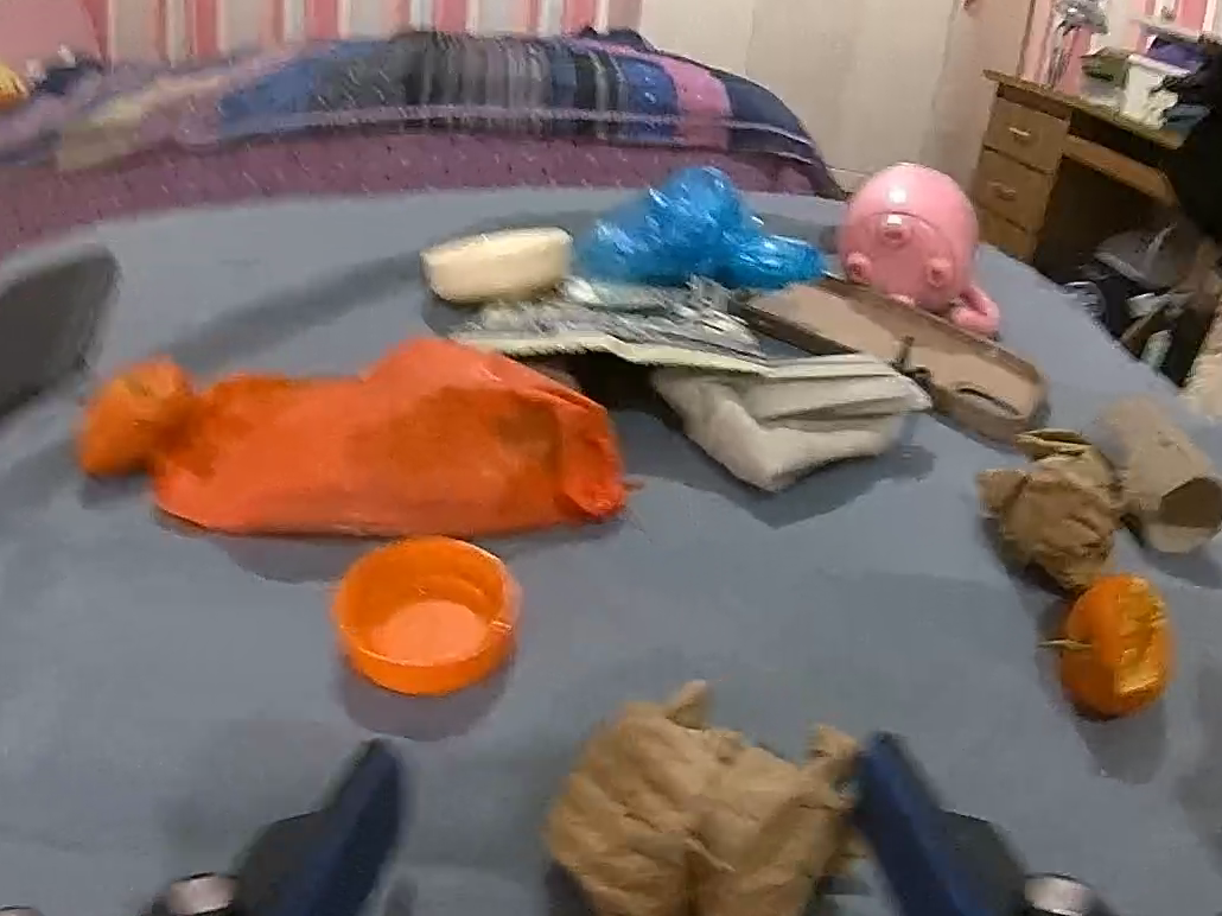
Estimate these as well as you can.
the orange cap real width:
4.2 cm
dist the paper wad at x=700, y=843 to the table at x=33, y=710:
15.5 cm
the orange cap at x=425, y=629–the orange peel at x=1115, y=643 distance:
17.2 cm
